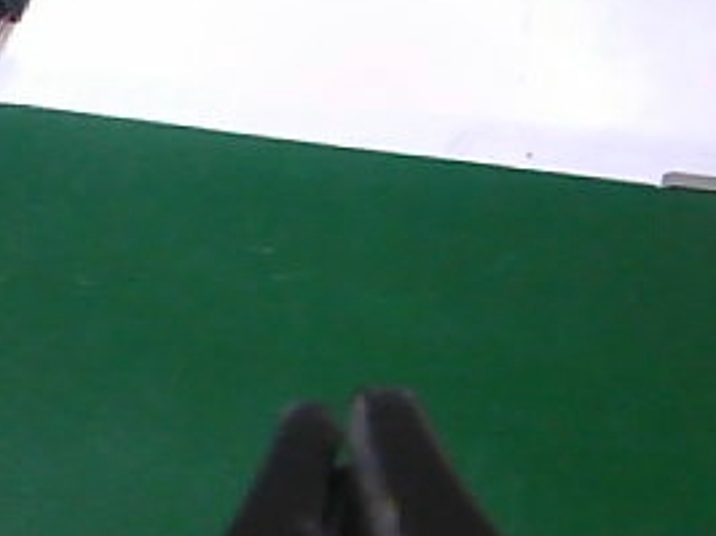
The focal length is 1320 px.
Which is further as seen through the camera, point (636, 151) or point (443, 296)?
point (636, 151)

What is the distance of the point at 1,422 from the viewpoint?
1.051 ft

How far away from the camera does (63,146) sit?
0.362m

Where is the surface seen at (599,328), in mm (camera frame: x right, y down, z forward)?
(61, 15, 336)

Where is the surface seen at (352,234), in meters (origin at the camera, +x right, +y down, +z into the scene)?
(-0.001, -0.009, 0.349)

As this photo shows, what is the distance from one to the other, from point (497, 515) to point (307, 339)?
0.063 meters

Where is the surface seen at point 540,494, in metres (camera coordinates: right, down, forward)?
(0.042, 0.052, 0.314)

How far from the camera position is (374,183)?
0.357m

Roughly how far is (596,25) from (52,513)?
10.84 inches

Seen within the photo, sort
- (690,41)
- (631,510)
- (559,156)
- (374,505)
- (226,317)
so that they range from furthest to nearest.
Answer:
1. (690,41)
2. (559,156)
3. (226,317)
4. (631,510)
5. (374,505)

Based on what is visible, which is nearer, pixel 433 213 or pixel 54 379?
pixel 54 379

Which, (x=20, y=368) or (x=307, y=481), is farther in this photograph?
(x=20, y=368)

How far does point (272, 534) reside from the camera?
90 millimetres

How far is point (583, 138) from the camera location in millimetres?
453

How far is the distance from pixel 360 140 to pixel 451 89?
0.131 ft

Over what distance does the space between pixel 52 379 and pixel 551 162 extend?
0.642ft

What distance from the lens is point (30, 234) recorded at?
13.68 inches

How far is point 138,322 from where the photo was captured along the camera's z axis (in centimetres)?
33.5

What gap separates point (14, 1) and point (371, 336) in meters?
0.223

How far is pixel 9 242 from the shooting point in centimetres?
34.6

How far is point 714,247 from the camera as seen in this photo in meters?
0.348

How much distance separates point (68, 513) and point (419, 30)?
23.9cm

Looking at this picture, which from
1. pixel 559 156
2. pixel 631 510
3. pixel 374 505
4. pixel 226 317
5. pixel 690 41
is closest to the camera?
pixel 374 505
